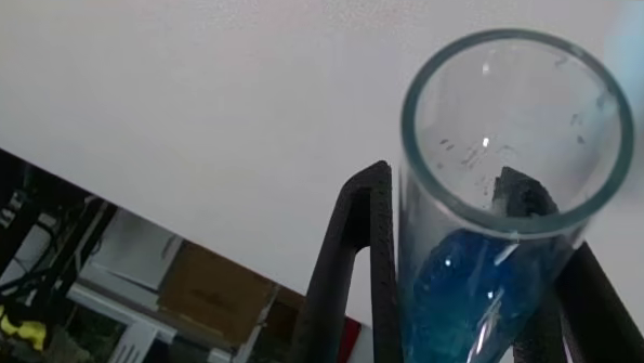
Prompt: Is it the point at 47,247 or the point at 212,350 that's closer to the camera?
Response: The point at 47,247

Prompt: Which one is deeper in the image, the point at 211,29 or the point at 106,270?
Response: The point at 106,270

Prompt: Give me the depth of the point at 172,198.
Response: 0.40 metres

